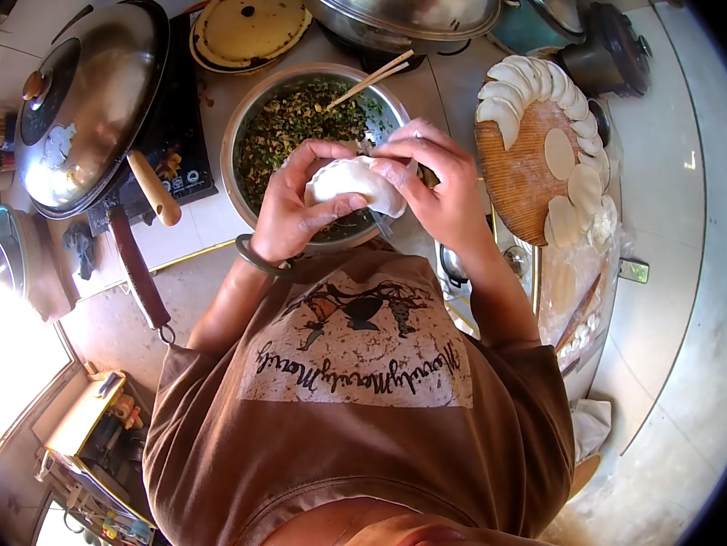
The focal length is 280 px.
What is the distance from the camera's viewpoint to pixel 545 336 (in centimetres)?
76.2

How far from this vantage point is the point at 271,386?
185 mm

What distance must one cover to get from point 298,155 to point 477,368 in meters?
0.24

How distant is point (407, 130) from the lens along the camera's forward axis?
0.716 ft

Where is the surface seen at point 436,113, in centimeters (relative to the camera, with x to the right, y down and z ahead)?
(16.2, -34.1, 51.5)

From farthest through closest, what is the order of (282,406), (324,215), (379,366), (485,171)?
1. (485,171)
2. (324,215)
3. (379,366)
4. (282,406)

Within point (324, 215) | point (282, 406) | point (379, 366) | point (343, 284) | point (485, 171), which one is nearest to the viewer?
point (282, 406)

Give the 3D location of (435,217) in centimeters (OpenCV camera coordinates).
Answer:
(6.1, -4.6, 22.9)

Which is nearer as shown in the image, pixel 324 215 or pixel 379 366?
pixel 379 366

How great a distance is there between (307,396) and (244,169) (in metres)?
0.37

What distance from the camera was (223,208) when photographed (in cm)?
48.0

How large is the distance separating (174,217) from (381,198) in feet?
0.61

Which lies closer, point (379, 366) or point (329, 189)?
point (379, 366)

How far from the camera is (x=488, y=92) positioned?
36.3cm

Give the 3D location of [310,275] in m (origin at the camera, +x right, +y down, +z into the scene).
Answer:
(-0.068, 0.003, 0.355)

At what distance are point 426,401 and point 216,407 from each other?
16.3 cm

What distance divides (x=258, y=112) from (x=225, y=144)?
0.272 feet

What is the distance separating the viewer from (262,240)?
24.8cm

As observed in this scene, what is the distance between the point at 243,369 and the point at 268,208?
143 mm

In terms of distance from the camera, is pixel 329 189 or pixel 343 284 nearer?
pixel 329 189

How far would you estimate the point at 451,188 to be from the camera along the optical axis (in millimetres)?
210

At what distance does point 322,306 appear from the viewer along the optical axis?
10.39 inches

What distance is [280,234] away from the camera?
0.789 feet
